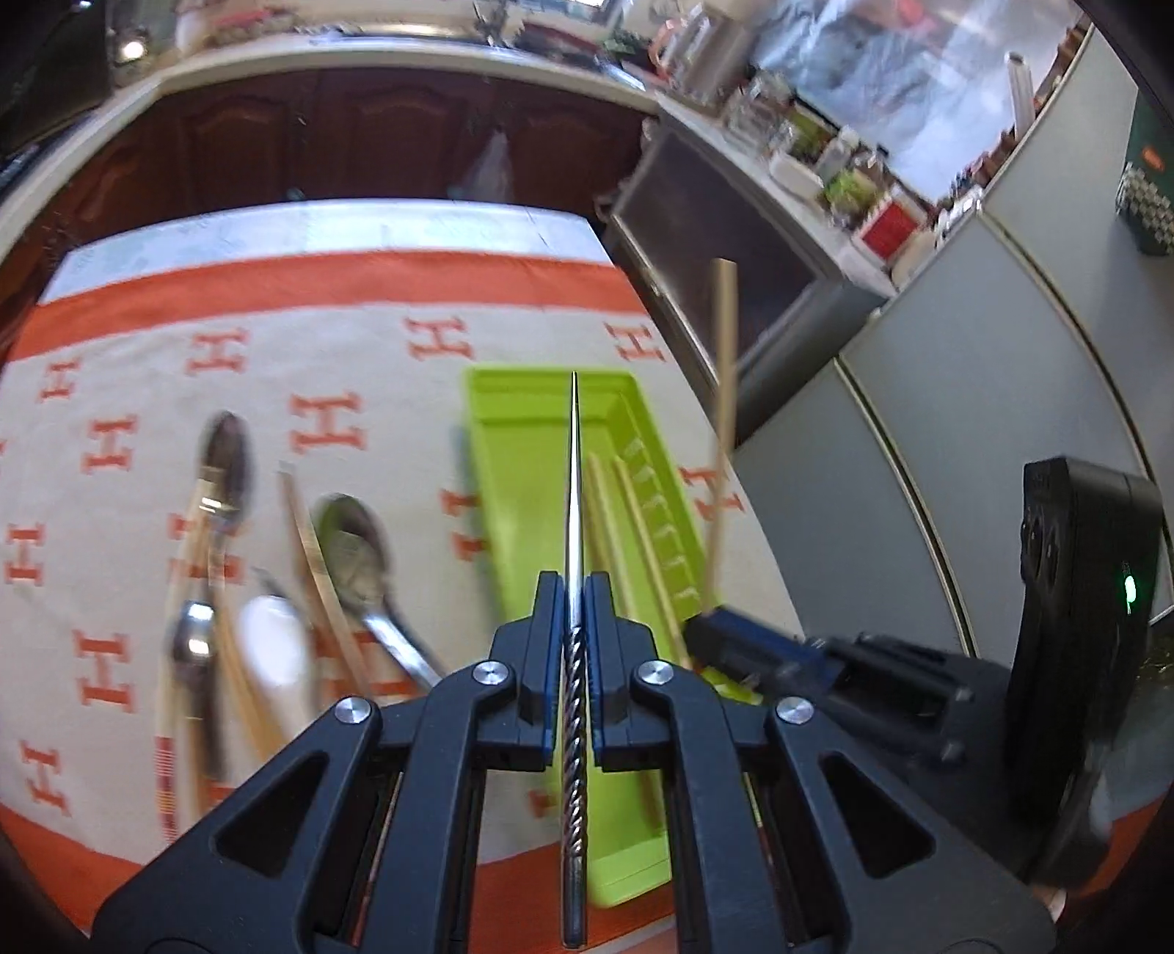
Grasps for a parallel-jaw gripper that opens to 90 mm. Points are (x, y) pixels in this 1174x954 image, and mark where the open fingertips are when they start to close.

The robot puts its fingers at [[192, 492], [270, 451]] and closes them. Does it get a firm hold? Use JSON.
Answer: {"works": true}

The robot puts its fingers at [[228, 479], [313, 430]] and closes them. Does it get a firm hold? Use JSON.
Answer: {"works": false, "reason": "finger_hits_object"}

